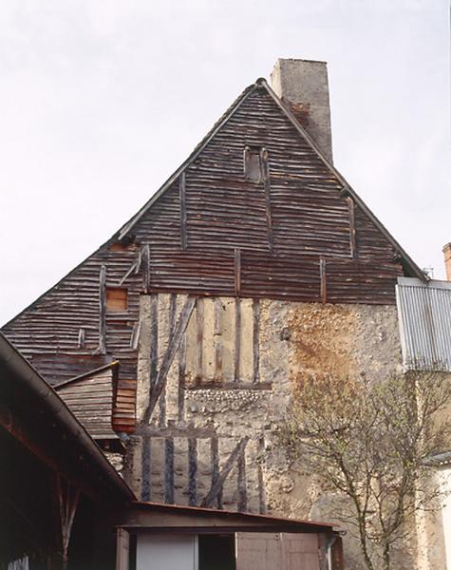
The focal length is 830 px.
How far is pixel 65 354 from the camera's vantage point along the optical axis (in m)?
13.5

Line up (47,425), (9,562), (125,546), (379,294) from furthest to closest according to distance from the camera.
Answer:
1. (379,294)
2. (125,546)
3. (9,562)
4. (47,425)

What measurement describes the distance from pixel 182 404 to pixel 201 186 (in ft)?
12.8

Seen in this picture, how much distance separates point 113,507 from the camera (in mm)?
10766

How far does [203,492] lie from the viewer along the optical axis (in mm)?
12797

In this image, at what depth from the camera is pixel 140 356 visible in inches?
535

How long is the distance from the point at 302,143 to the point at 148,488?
6.89 metres

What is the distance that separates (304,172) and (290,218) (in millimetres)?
997

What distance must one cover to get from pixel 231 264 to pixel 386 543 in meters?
5.31

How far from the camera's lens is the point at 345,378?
13.9 metres

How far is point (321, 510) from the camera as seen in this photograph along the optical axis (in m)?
13.1

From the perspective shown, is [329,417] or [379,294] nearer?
[329,417]

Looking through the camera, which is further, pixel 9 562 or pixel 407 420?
pixel 407 420

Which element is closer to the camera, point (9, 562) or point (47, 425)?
point (47, 425)

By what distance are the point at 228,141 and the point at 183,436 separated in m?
5.43

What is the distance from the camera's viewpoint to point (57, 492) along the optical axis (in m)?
7.40

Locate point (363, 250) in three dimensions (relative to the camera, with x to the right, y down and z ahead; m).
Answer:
(2.49, -0.63, 15.08)

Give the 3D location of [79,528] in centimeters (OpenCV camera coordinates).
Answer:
(-194, 323, 1105)

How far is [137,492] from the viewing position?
12.6 m

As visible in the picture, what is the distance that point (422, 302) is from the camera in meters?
14.9

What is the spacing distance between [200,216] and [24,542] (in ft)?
21.8

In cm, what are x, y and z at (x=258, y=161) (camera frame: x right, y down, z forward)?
(61, -225, 1524)

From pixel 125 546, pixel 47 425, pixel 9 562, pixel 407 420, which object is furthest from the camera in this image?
pixel 407 420
